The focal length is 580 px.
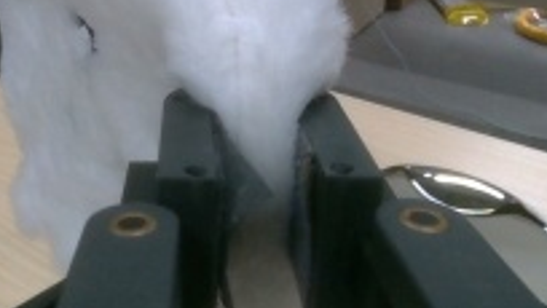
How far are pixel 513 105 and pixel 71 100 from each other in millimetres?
1768

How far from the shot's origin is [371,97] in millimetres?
1786

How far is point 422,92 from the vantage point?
5.943ft

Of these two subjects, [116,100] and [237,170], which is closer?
[237,170]

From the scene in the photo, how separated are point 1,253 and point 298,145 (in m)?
0.354

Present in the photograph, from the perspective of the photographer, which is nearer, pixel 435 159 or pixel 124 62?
pixel 124 62

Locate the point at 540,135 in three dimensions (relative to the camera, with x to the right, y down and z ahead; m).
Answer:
(0.686, -0.056, 1.629)

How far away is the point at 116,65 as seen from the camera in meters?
0.111

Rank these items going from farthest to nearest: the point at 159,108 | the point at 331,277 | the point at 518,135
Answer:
1. the point at 518,135
2. the point at 159,108
3. the point at 331,277

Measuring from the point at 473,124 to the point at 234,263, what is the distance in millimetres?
1664

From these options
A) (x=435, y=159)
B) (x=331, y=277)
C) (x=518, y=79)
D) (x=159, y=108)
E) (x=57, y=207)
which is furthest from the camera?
(x=518, y=79)

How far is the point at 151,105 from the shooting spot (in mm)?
109

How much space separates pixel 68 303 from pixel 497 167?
0.452 m

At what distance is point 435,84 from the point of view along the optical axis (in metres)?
1.850

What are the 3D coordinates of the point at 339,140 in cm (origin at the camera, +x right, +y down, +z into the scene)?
(0.9, -0.2, 8.6)

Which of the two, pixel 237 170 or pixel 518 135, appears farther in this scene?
pixel 518 135

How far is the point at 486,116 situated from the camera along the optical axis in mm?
1705

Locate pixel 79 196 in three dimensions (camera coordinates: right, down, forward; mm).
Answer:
(-53, 12, 155)

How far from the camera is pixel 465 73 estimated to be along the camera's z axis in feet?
6.228

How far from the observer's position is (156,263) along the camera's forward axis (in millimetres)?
62

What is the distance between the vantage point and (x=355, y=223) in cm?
8.0

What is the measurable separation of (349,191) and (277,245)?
0.079ft
